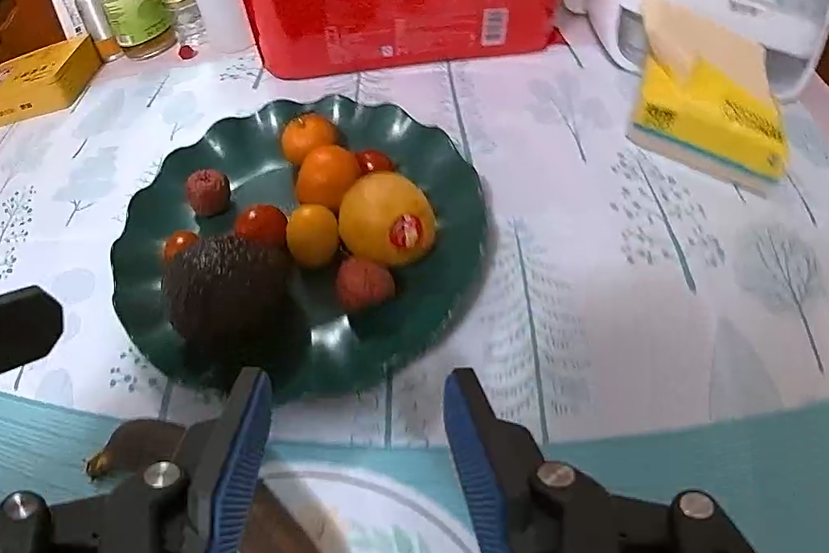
Q1. From the viewpoint of someone looking back toward the camera, is the dark avocado at (x=223, y=288) left of the yellow tissue pack at (x=705, y=106)?
A1. no

Q2. Sorting the big yellow-orange fruit at (x=387, y=219) and the yellow tissue pack at (x=705, y=106) by pixel row counted from the top, smallest first, which ends up first in the list: the yellow tissue pack at (x=705, y=106) or the big yellow-orange fruit at (x=387, y=219)?
A2. the yellow tissue pack

Q3. Which is nearer to bumping into the bottom border of the picture: the yellow tissue pack at (x=705, y=106) or the dark avocado at (x=223, y=288)?
A3. the dark avocado

Q4. Seen from the camera, is the motion left or right when the hand shifts sideways from where the big yellow-orange fruit at (x=387, y=219) is to where the dark avocado at (x=223, y=288) is?
A4. left

Q5. If the yellow tissue pack at (x=705, y=106) is handed over to where the big yellow-orange fruit at (x=387, y=219) sits, which way does it travel in the image, right or left?
A5. left

